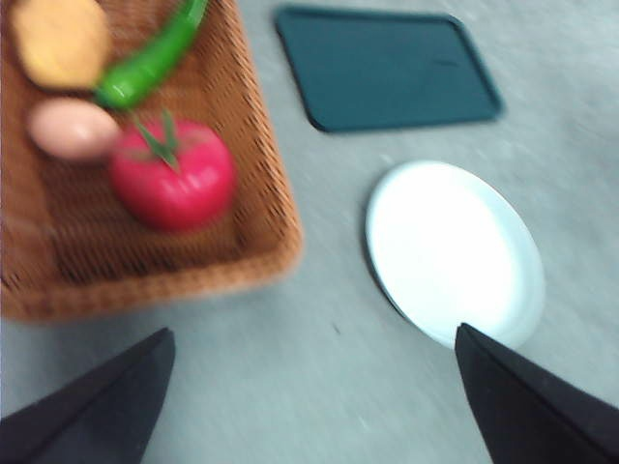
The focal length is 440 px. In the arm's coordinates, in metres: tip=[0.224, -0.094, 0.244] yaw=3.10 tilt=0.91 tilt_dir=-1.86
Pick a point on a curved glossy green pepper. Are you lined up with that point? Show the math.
Curved glossy green pepper: at (150, 60)
Where the gripper would land if lowered straight down: (225, 427)
Gap right in the image: about -0.094 m
Gap up in the image: about 0.265 m
Image right, in the arm's axes = (cos(yaw), sin(yaw)) = (cos(3.10), sin(3.10)) = (-0.999, 0.042)
Image up, in the arm's axes = (-sin(yaw), cos(yaw)) = (-0.042, -0.999)
Move = gap right * image right + gap up * image up = -0.094 * (-0.999, 0.042) + 0.265 * (-0.042, -0.999) = (0.083, -0.269) m
New position = tip + move = (0.224, -0.094) + (0.083, -0.269) = (0.307, -0.363) m
Length of the move = sqrt(0.083^2 + (-0.269)^2) = 0.282 m
Lined up (within 0.02 m)? 0.282 >= 0.02, so no
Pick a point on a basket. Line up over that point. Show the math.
Basket: at (262, 184)
Where the gripper would land if lowered straight down: (225, 427)
Gap right in the image: about 0.004 m
Gap up in the image: about 0.165 m
Image right, in the arm's axes = (cos(yaw), sin(yaw)) = (cos(3.10), sin(3.10)) = (-0.999, 0.042)
Image up, in the arm's axes = (-sin(yaw), cos(yaw)) = (-0.042, -0.999)
Move = gap right * image right + gap up * image up = 0.004 * (-0.999, 0.042) + 0.165 * (-0.042, -0.999) = (-0.011, -0.165) m
New position = tip + move = (0.224, -0.094) + (-0.011, -0.165) = (0.213, -0.259) m
Length of the move = sqrt((-0.011)^2 + (-0.165)^2) = 0.165 m
Lined up before the move (within 0.02 m)? 0.165 >= 0.02, so no
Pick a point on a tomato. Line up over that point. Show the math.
Tomato: at (172, 176)
Where the gripper would land if lowered straight down: (225, 427)
Gap right in the image: about -0.059 m
Gap up in the image: about 0.139 m
Image right, in the arm's axes = (cos(yaw), sin(yaw)) = (cos(3.10), sin(3.10)) = (-0.999, 0.042)
Image up, in the arm's axes = (-sin(yaw), cos(yaw)) = (-0.042, -0.999)
Move = gap right * image right + gap up * image up = -0.059 * (-0.999, 0.042) + 0.139 * (-0.042, -0.999) = (0.053, -0.141) m
New position = tip + move = (0.224, -0.094) + (0.053, -0.141) = (0.277, -0.235) m
Length of the move = sqrt(0.053^2 + (-0.141)^2) = 0.151 m
Lined up before the move (within 0.02 m)? 0.151 >= 0.02, so no
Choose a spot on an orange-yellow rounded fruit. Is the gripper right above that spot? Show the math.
Orange-yellow rounded fruit: at (60, 41)
Where the gripper would land if lowered straight down: (225, 427)
Gap right in the image: about -0.150 m
Gap up in the image: about 0.240 m
Image right, in the arm's axes = (cos(yaw), sin(yaw)) = (cos(3.10), sin(3.10)) = (-0.999, 0.042)
Image up, in the arm's axes = (-sin(yaw), cos(yaw)) = (-0.042, -0.999)
Move = gap right * image right + gap up * image up = -0.150 * (-0.999, 0.042) + 0.240 * (-0.042, -0.999) = (0.140, -0.246) m
New position = tip + move = (0.224, -0.094) + (0.140, -0.246) = (0.364, -0.340) m
Length of the move = sqrt(0.140^2 + (-0.246)^2) = 0.283 m
Lined up (within 0.02 m)? 0.283 >= 0.02, so no
